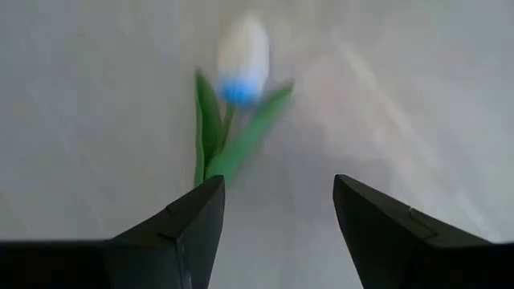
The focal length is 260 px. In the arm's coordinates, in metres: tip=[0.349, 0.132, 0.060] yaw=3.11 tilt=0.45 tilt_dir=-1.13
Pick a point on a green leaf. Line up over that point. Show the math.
Green leaf: pixel (207, 109)
Spot straight below the gripper: (292, 175)
Gap right in the image ≈ -0.058 m
Gap up in the image ≈ 0.044 m
Image right, in the arm's axes = (cos(yaw), sin(yaw)) = (cos(3.11), sin(3.11)) = (-1.000, 0.032)
Image up, in the arm's axes = (-sin(yaw), cos(yaw)) = (-0.032, -1.000)
Move = gap right × image right + gap up × image up = -0.058 × (-1.000, 0.032) + 0.044 × (-0.032, -1.000) = (0.057, -0.046) m
Goal = tip + move = (0.349, 0.132) + (0.057, -0.046) = (0.406, 0.086) m
Length of the move = √(0.057² + (-0.046)²) = 0.073 m
Lined up before the move (within 0.02 m)? 0.073 ≥ 0.02, so no
